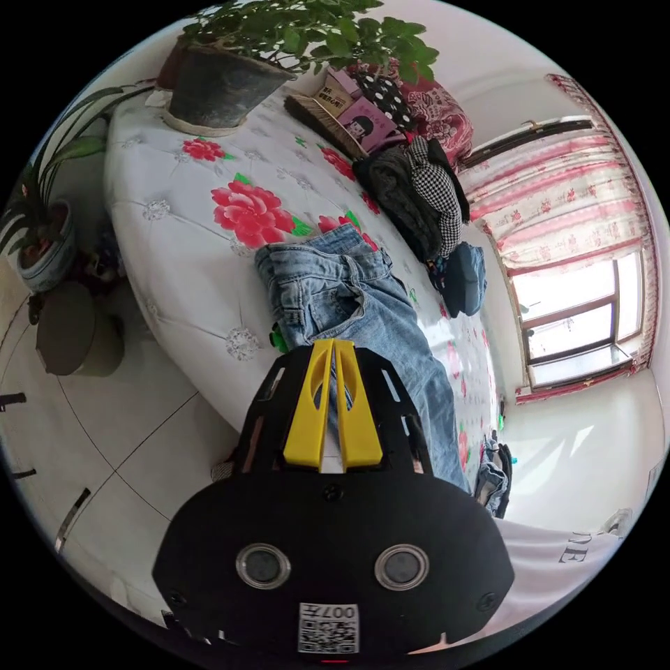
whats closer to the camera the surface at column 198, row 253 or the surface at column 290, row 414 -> surface at column 290, row 414
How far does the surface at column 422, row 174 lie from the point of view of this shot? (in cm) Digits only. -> 42.5
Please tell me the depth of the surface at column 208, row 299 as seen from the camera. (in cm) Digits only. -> 18.5
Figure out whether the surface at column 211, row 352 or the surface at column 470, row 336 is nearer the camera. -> surface at column 211, row 352
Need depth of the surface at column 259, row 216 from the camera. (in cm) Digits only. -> 25.5
